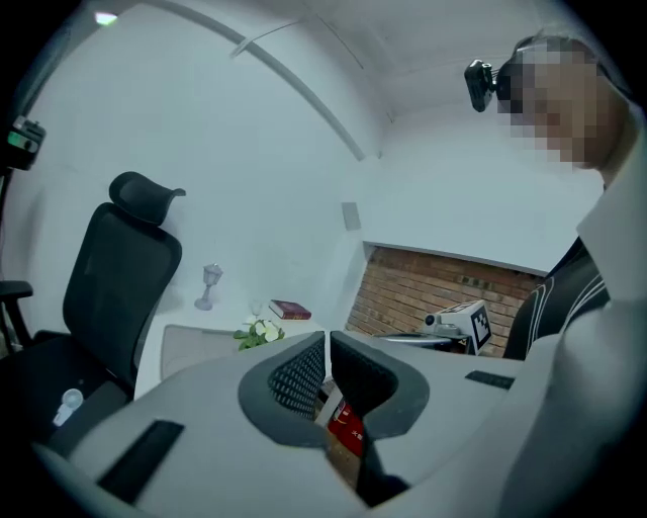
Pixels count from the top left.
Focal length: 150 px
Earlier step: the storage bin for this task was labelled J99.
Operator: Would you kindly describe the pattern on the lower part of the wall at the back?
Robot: It has a brown brick pattern with rows of rectangular bricks.
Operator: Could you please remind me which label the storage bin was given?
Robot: J99
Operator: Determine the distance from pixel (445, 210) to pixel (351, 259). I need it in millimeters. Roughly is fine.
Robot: approx. 716 mm
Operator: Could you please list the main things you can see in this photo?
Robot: I can see a black office chair, a white table with a goblet-like ornament, a book and a plant, a person wearing a head-mounted device, and a brick-patterned wall section.
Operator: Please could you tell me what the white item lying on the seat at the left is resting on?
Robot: The black office chair
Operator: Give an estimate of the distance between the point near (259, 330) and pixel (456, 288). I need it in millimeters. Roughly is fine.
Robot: approx. 1040 mm
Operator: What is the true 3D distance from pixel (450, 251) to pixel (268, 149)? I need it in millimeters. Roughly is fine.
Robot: approx. 1160 mm
